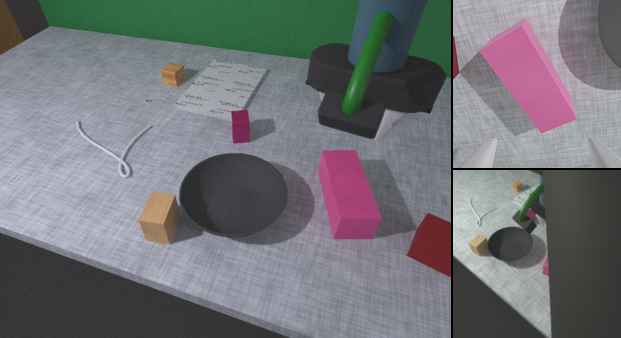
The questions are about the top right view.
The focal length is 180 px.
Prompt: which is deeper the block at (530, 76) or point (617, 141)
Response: That would be point (617, 141).

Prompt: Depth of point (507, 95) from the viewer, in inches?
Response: I'd say 10.6 inches.

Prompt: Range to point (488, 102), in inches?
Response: 10.9 inches.

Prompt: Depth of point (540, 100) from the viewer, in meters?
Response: Approximately 0.213 meters.

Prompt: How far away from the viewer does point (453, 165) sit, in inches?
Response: Around 14.0 inches.

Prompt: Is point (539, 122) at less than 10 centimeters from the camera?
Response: No

